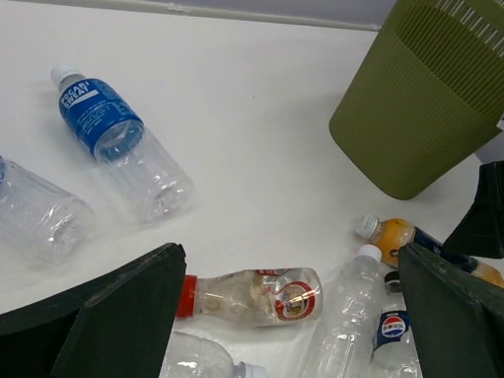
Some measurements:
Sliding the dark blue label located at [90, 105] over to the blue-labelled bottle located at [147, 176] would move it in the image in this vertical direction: down.
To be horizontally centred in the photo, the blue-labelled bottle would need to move right.
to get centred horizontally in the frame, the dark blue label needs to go right.
